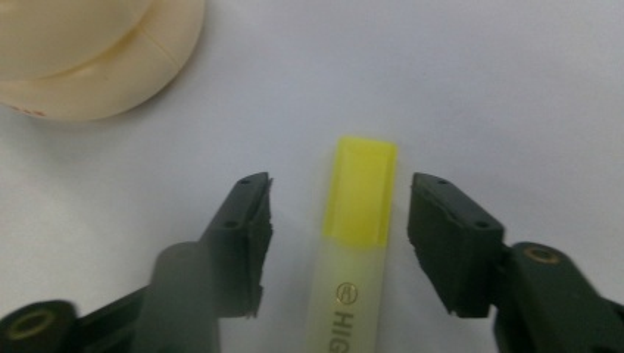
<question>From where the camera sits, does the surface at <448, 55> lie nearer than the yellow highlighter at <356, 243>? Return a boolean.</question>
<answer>False</answer>
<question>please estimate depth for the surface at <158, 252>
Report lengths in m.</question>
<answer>Around 0.13 m.</answer>
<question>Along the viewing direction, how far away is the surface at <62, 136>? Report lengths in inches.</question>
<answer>Around 6 in.</answer>
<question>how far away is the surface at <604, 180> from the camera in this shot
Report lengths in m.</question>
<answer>Around 0.13 m.</answer>
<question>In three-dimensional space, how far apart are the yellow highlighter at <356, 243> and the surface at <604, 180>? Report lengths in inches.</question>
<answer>Around 4 in.</answer>
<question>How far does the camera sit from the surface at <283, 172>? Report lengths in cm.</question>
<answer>Around 13 cm.</answer>
